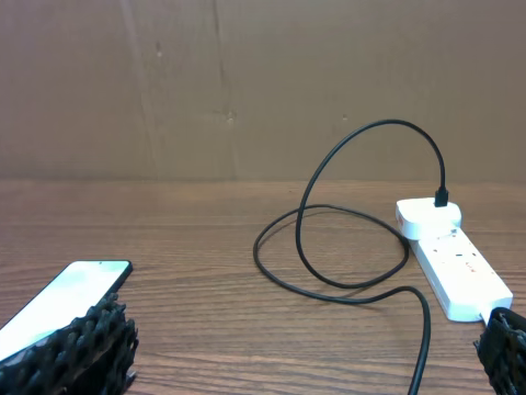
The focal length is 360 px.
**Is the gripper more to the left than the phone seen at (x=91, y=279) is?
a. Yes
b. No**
b.

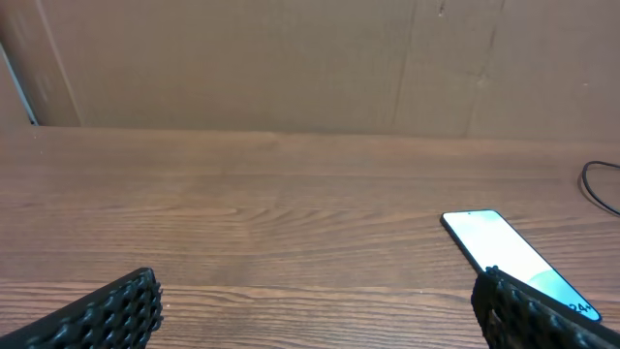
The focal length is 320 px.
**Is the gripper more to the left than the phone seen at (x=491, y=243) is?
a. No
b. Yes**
b.

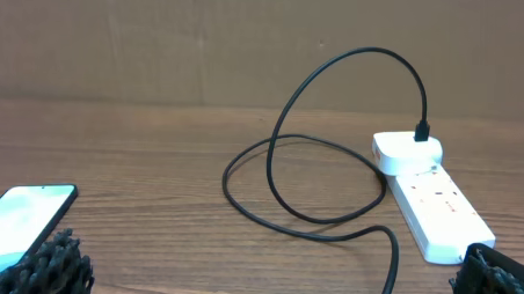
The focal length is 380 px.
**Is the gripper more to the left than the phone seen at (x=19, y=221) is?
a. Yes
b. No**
b.

